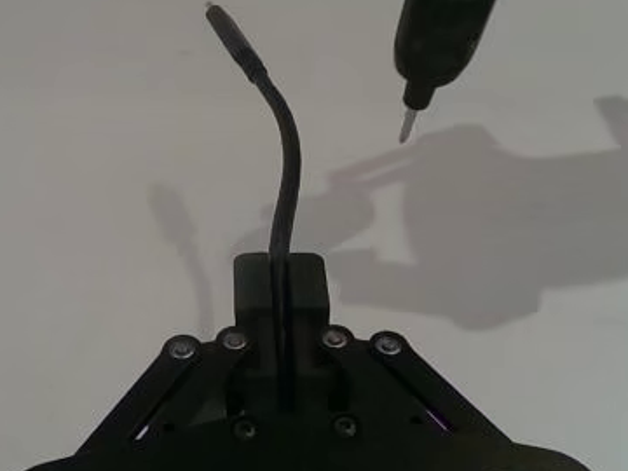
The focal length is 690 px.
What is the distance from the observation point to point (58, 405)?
0.241m

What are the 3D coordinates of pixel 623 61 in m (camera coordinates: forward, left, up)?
(0.325, -0.141, 0.080)

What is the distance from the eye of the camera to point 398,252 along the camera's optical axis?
0.270m

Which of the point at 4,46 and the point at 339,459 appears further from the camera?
the point at 4,46

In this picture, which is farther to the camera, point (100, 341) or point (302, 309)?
point (100, 341)

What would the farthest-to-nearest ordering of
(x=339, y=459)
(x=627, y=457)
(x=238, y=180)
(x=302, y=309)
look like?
(x=238, y=180) > (x=627, y=457) > (x=302, y=309) > (x=339, y=459)

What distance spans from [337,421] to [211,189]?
0.196 metres

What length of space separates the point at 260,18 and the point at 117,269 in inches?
6.72

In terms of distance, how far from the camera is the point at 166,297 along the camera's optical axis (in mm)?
265

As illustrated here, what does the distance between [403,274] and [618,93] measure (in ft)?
0.447

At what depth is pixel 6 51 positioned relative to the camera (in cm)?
37.1

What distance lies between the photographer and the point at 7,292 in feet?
0.889

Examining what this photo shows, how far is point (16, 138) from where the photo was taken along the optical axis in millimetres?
326

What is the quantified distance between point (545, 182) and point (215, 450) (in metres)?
0.215

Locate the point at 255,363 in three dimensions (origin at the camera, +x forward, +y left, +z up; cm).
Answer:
(14.8, 1.3, -2.8)

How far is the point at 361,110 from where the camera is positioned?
319mm

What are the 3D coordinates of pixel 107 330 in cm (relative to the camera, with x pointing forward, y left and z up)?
(25.8, 7.9, -3.6)

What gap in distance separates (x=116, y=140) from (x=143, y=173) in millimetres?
29

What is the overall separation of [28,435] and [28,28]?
0.250m

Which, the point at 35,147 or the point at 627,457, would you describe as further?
the point at 35,147

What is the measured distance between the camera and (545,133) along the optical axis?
0.990ft

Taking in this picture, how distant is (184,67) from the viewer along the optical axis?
352mm

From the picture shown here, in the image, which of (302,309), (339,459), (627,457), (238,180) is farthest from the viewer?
(238,180)
